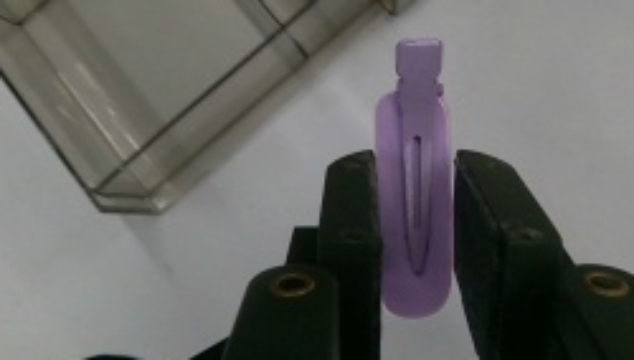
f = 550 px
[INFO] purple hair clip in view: Yes
